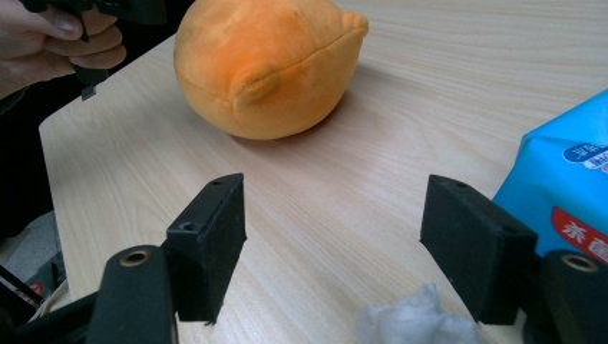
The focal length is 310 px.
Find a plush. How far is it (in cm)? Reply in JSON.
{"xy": [267, 52], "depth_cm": 18.1}
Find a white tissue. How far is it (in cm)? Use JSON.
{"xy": [406, 321], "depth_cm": 10.4}
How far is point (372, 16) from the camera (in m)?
0.347
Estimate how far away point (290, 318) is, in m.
0.158
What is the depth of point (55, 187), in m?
0.330
